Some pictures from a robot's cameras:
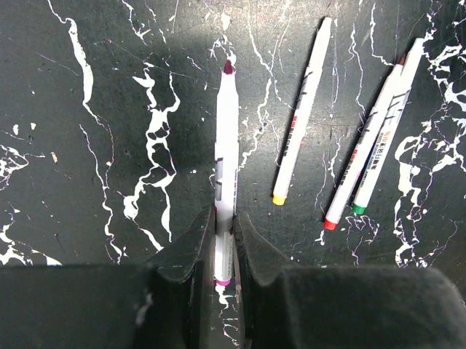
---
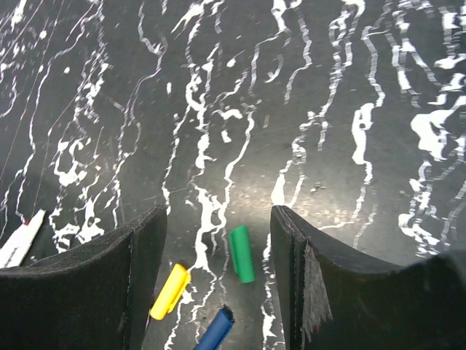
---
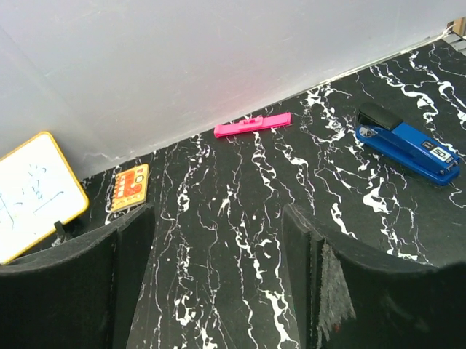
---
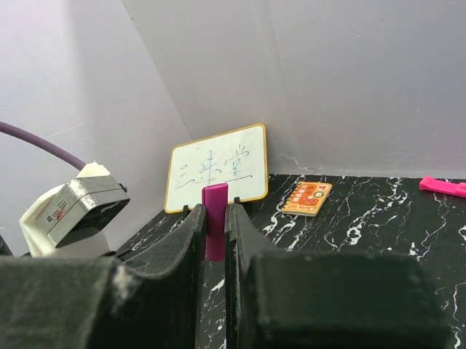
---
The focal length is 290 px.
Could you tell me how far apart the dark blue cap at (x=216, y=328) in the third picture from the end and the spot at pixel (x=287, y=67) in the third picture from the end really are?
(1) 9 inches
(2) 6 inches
1
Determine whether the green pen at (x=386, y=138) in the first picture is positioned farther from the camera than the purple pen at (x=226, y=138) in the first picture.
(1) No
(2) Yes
2
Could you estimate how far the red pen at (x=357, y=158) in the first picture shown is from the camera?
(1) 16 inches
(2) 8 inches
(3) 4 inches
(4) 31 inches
2
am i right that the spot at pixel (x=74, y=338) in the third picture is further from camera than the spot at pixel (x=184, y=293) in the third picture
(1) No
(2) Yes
1
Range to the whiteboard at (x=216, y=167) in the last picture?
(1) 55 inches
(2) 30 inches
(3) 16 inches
2
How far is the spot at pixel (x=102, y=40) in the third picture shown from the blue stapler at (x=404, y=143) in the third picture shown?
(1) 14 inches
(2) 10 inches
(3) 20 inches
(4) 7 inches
3
